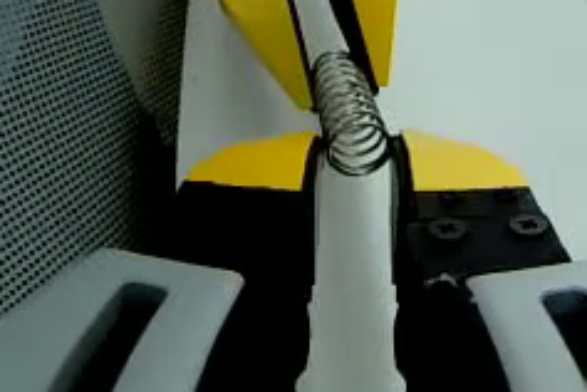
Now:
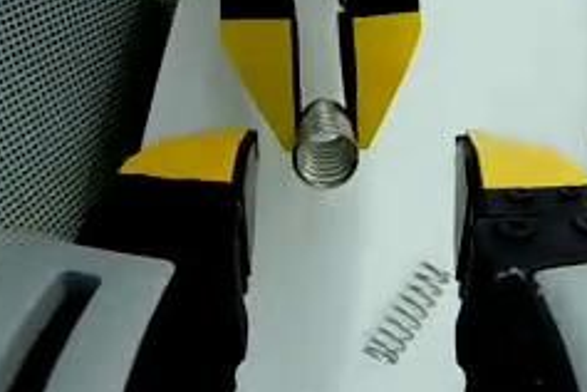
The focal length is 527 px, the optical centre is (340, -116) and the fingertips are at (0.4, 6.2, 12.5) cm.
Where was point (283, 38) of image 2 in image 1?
out of view
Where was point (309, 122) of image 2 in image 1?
[322, 80]
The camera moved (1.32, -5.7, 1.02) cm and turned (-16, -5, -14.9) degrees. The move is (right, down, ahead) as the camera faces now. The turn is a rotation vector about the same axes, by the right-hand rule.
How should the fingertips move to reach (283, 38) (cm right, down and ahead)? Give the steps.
In image 1: out of view, so can't triangulate
Depth by eye ≈ 14.4 cm
Right of the camera ≈ -1.6 cm
Down from the camera ≈ 4.4 cm
From the fingertips = (right, down, depth) - fingertips = (-1.6, 4.4, 14.4) - (0.4, 6.2, 12.5) = (-2.0, -1.8, 1.9) cm
Between the fingers? no
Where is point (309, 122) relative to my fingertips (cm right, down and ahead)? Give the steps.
In image 1: (322, 80)
Lens distortion: noticeable, but triangulation still works here
Corrected for the turn = (322, 80) rotated by (16, 5, 14.9) degrees = (339, -79)
Disparity in y = -79 - 122 = -201 px
Pixels from centre = -79 - (-116) = 37 px
Depth = (focal length × move down - pixels from centre × move ahead) / disparity = (527 × (-5.7) - 37 × 1.02) / (-201) = (-3003.9 - 37.74) / (-201) = -3041.64 / (-201) = 15.1 cm
Right of the camera ≈ -1.0 cm
Down from the camera ≈ 7.3 cm
From the fingertips = (right, down, depth) - fingertips = (-1.0, 7.3, 15.1) - (0.4, 6.2, 12.5) = (-1.4, 1.1, 2.6) cm
Between the fingers? no
